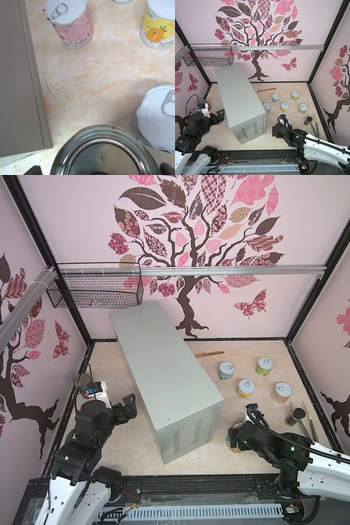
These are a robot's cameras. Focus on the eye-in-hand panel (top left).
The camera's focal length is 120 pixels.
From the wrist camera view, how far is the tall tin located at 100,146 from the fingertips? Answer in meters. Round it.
0.02 meters
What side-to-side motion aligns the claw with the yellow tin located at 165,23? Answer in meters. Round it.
right by 0.10 meters
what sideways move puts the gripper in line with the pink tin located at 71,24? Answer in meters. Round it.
left by 0.04 meters
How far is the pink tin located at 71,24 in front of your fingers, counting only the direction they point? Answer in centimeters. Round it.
18 centimeters
